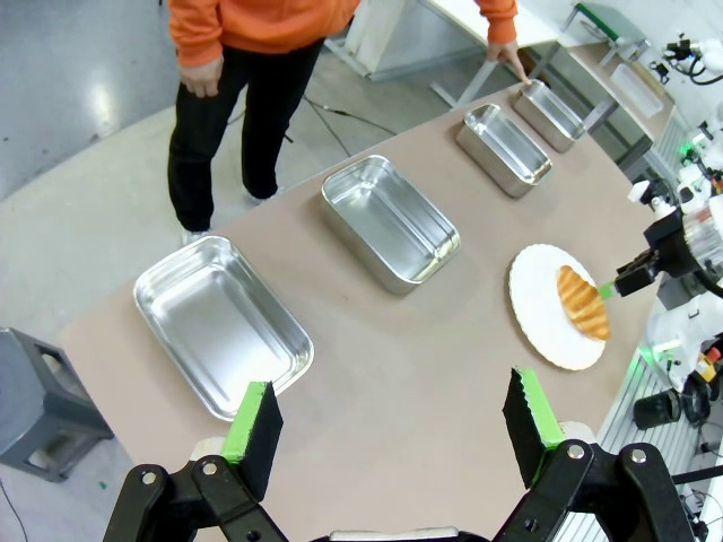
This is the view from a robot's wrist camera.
Tell me the distance from the camera to the point at (555, 138). Give it in mm. A rough figure will do. Number only.
822

Length of the straight line joining the point at (132, 52) and the point at (345, 73), in mm? A rough figure will do. Number only.
1182

In three-dimensional space, how far apart are the point at (555, 138) and the point at (616, 248), in mm? A rough figure will do. Number only.
283

Say which is nearer to the lens: the point at (154, 477) or the point at (616, 248).
point at (154, 477)

What distance separates the point at (141, 37) from the camera, in mm? A rough figure will do. Number only.
1778

Using depth, how far is the point at (154, 477) from the point at (106, 321), in mm? A rough figure will do. Number only.
395

Find the distance between the point at (106, 321) and the camera. Give it in mm. A rough figure will do. Number only.
401

How far away does the point at (132, 52) sit from the point where this was shot, in mm? A rough figure will do. Number only.
1711

